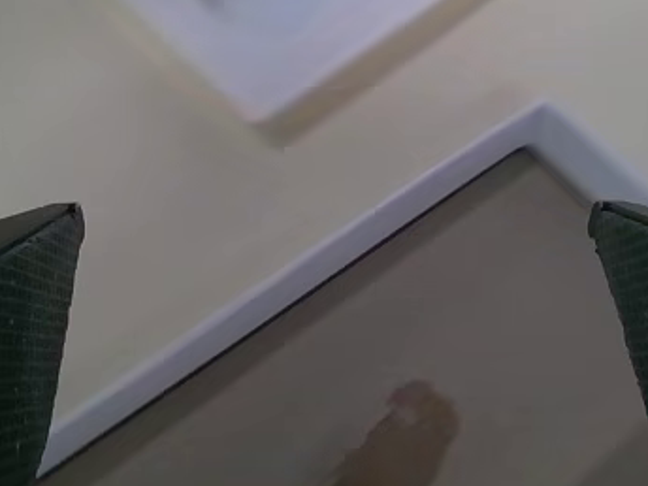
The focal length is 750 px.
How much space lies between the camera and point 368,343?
0.19 metres

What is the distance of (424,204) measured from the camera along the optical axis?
21.2cm

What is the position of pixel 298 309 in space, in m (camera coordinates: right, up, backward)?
(-0.007, -0.017, -0.194)

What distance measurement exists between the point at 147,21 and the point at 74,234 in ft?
0.51

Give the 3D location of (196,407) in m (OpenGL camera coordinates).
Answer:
(-0.031, -0.039, -0.179)

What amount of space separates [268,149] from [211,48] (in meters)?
0.04

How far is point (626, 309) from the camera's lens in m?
0.10

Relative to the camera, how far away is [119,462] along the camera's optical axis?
0.564ft

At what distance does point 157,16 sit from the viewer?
0.773 ft

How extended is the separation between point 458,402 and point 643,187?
3.27 inches

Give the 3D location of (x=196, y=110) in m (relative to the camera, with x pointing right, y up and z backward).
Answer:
(-0.039, 0.040, -0.221)

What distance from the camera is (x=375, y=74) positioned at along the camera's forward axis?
234mm

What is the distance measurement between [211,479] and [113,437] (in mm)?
25

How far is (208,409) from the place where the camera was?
18.0cm

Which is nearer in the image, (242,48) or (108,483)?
(108,483)

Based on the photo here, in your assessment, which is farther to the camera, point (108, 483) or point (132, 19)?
point (132, 19)

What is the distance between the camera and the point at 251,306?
0.613 ft

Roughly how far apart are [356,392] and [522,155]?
0.297ft

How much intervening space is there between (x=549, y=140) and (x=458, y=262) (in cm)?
5.3

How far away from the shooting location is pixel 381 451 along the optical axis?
180 millimetres
